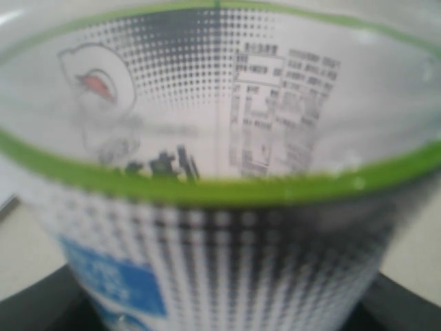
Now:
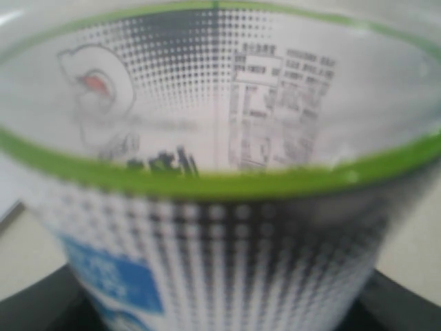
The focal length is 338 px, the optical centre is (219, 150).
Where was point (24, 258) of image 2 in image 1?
[18, 255]
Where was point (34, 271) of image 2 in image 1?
[27, 268]
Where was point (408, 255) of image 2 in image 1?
[402, 258]
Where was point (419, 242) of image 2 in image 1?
[414, 245]
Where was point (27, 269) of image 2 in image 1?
[21, 267]
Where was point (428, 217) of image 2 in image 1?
[423, 221]
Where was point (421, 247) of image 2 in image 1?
[415, 251]
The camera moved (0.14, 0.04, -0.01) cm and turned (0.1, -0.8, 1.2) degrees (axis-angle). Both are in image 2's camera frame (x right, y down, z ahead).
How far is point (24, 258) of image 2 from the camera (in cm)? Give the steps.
In image 1: (18, 255)
Lens distortion: small
Corrected for the turn = (18, 255) rotated by (-0.1, 0.8, -1.2) degrees = (26, 259)
Parallax in x = 26 - 24 = 2 px, too small to triangulate
Depth by eye ≈ 19.5 cm
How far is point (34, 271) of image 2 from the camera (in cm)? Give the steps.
In image 1: (27, 268)
Lens distortion: small
Corrected for the turn = (27, 268) rotated by (-0.1, 0.8, -1.2) degrees = (36, 272)
Parallax in x = 36 - 34 = 2 px, too small to triangulate
Depth by eye ≈ 18.7 cm
